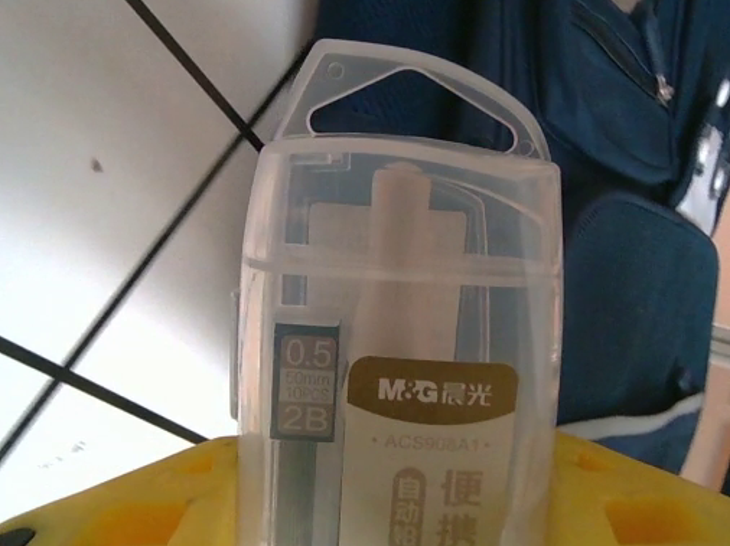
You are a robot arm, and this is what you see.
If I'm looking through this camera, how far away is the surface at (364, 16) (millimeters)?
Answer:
191mm.
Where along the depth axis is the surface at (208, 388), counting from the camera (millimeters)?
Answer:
217mm.
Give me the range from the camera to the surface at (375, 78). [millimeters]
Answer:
191mm.
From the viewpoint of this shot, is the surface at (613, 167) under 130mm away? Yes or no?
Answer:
No.
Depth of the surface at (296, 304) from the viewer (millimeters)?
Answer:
74mm.
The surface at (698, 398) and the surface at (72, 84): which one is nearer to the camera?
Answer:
The surface at (72, 84).
